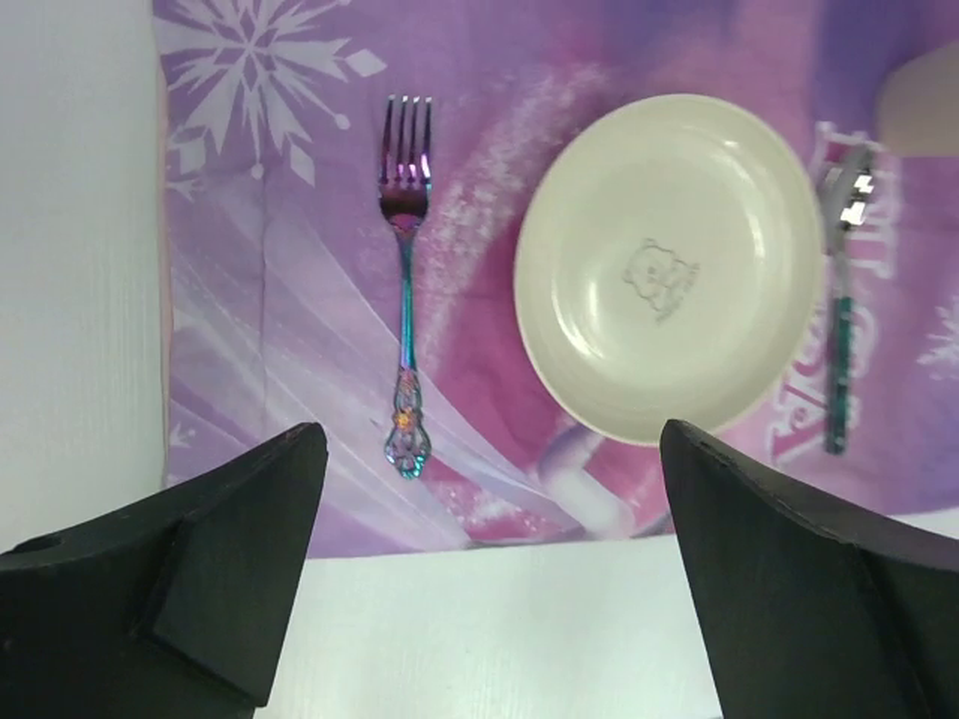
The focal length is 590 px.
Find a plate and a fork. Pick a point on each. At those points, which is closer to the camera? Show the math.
Plate: pixel (667, 283), depth ≈ 35.2 cm
Fork: pixel (405, 176), depth ≈ 30.4 cm
Depths: 30.4 < 35.2
Answer: fork
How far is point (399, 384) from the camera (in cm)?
32.3
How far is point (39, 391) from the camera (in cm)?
28.1
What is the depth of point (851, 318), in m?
0.40
